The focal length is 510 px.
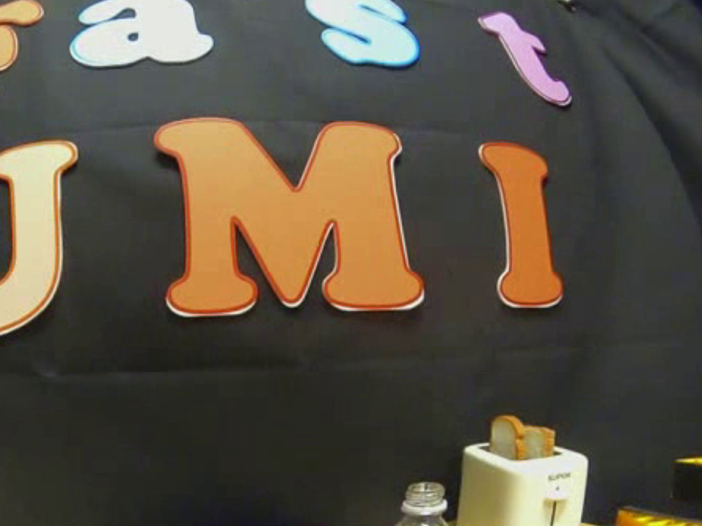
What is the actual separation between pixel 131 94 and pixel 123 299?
14.24 inches

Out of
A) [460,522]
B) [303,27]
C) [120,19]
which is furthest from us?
[303,27]

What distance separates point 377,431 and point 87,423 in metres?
0.373

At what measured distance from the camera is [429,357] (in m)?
0.680

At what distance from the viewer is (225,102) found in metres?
0.712

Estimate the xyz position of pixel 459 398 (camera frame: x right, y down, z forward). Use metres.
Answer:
(0.164, 0.194, 0.682)

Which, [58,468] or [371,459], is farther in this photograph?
[371,459]

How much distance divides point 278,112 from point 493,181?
363mm

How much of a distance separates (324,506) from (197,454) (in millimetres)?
187

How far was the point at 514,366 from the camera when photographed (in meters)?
0.722

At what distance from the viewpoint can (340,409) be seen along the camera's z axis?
0.616m

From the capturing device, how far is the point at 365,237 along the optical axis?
688 millimetres

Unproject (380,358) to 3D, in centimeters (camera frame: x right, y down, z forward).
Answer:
(4.2, 13.5, 65.3)

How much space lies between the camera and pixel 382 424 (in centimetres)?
63.2

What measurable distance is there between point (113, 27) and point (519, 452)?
921mm

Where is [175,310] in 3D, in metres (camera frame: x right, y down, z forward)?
(-0.211, 0.064, 0.575)

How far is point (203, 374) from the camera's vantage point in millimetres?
568

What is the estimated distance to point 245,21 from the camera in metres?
0.798

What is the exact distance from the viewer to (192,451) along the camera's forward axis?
53.7cm

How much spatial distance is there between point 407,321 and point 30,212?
0.526 m

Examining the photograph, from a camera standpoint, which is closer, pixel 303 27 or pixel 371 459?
pixel 371 459

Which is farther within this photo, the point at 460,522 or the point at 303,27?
the point at 303,27

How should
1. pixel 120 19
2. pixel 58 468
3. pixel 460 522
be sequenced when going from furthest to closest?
pixel 120 19
pixel 460 522
pixel 58 468
